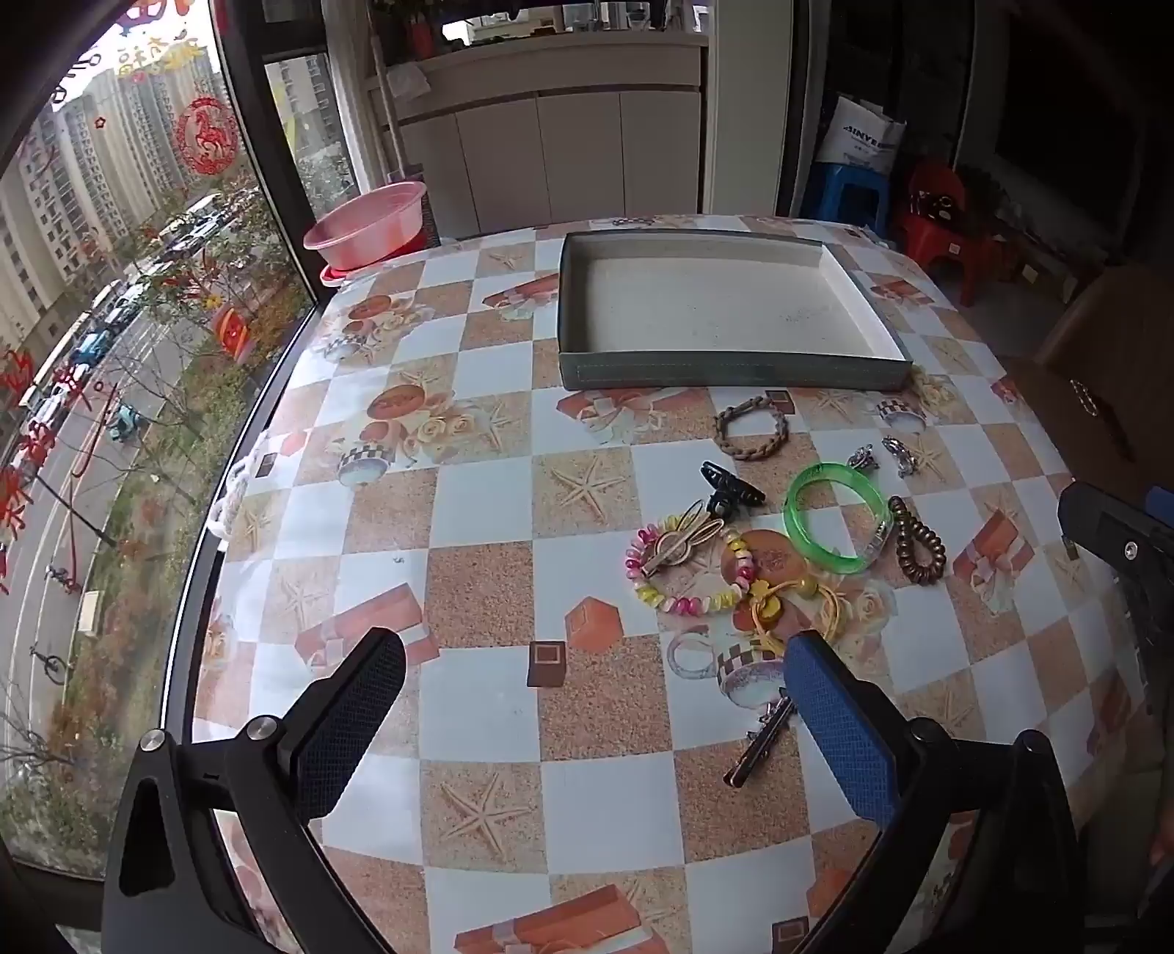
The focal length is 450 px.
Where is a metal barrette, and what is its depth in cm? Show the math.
Location: (698, 528)
Edge pixels: (648, 575), (709, 514)
Size in pixels = sqrt((709 - 648)^2 + (575 - 514)^2) = 86 px
Real size ≈ 5.0 cm
Depth = focal length * real size / size in pixels = 450 * 5.0 / 86 = 26.2 cm
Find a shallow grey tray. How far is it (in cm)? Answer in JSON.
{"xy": [654, 306], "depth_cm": 38.1}
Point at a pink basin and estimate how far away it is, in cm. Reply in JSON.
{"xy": [368, 227], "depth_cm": 90.1}
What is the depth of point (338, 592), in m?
0.26
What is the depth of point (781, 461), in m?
0.29
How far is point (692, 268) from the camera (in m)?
0.42
